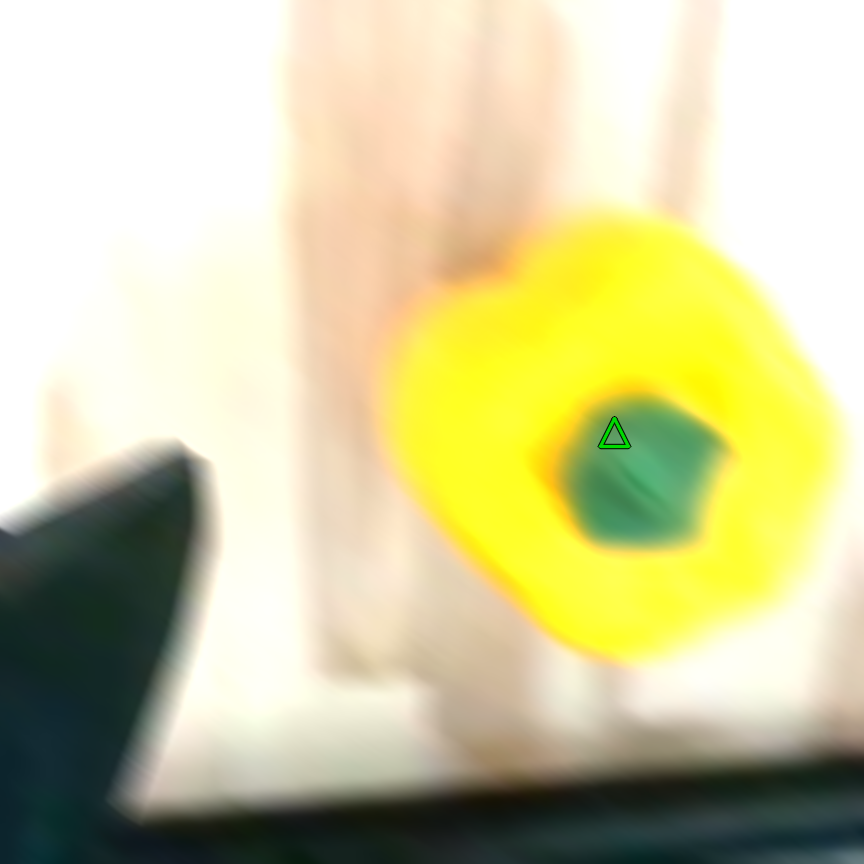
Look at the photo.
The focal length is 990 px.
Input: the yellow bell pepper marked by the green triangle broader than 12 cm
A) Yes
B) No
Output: B
